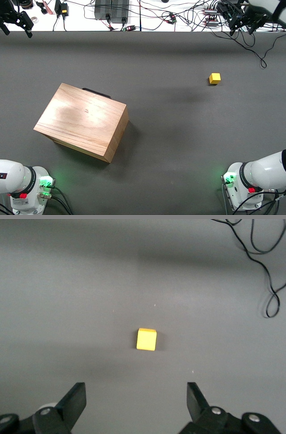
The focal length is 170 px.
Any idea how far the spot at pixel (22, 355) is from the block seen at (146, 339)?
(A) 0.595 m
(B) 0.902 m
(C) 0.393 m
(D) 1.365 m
(C)
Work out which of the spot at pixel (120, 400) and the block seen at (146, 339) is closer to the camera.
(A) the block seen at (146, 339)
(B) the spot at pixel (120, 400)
(A)
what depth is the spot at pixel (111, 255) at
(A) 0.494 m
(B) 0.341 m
(A)
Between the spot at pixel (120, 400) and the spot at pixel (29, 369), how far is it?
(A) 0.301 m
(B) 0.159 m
(A)
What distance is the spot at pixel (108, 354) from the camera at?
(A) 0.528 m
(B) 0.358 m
(A)
